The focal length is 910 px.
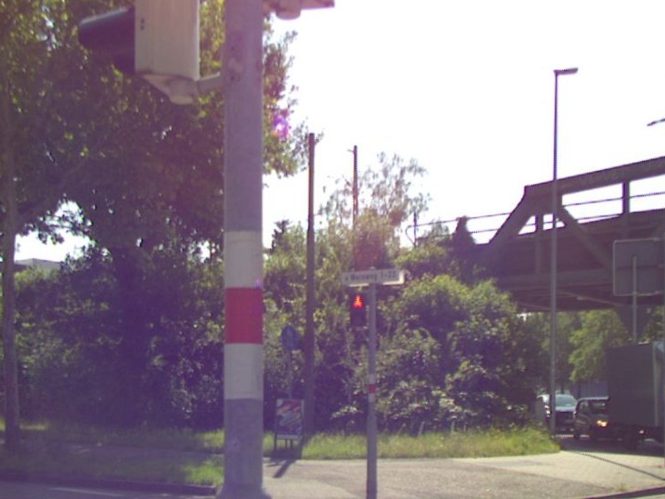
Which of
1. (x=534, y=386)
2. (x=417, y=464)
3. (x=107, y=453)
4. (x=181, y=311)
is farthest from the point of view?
(x=181, y=311)

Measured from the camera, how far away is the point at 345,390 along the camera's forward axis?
84.0 ft

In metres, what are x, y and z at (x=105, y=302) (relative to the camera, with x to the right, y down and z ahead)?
(-7.80, 1.74, 30.62)

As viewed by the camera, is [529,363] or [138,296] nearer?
[529,363]

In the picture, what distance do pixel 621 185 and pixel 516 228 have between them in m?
3.70

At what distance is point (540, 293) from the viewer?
32.1 m

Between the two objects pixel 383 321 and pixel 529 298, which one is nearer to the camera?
pixel 383 321

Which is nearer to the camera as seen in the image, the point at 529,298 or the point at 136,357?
the point at 136,357

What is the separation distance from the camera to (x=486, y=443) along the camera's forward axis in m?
24.1

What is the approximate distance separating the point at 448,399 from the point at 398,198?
44944 mm

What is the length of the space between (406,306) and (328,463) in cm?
1069

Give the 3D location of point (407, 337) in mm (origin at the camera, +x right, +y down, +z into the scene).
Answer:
(2342, 2755, 29121)

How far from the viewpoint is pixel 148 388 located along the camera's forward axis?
2963 centimetres

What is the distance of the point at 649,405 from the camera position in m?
25.8

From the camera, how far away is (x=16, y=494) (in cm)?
1453

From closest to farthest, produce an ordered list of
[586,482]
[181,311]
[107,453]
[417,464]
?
[586,482] < [417,464] < [107,453] < [181,311]

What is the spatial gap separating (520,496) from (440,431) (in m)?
9.40

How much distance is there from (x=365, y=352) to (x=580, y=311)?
15.9 meters

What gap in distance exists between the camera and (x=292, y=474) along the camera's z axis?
59.4 feet

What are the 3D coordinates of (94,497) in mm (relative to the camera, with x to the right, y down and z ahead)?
(-3802, 3845, 13922)

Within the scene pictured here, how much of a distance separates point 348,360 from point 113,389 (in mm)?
10522

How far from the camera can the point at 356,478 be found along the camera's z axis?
17.4 metres

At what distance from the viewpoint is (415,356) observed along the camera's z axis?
2692 cm
